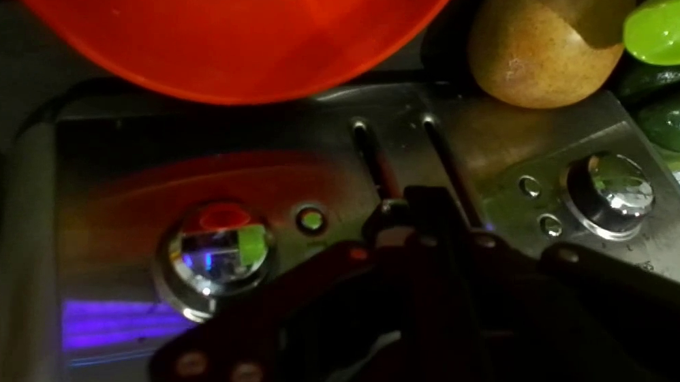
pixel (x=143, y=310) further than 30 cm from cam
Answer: Nope
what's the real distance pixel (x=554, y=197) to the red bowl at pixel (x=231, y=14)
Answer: Approximately 14.9 cm
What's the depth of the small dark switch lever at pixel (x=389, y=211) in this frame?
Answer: Approximately 17.3 cm
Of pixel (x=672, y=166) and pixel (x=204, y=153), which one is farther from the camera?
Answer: Pixel (x=672, y=166)
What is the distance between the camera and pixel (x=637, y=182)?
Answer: Approximately 20.9 cm
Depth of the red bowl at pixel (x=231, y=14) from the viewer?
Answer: Approximately 17.6 cm
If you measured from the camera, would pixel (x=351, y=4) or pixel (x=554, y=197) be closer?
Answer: Pixel (x=351, y=4)
